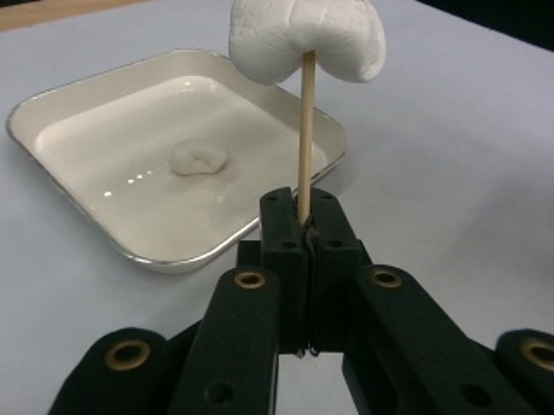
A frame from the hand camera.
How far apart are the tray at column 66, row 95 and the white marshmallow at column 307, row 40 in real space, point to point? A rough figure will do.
0.19 meters
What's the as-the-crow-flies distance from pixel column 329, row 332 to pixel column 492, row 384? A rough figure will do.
0.04 meters
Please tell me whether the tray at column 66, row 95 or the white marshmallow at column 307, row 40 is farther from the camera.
the tray
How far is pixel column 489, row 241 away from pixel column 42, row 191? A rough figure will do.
0.24 meters
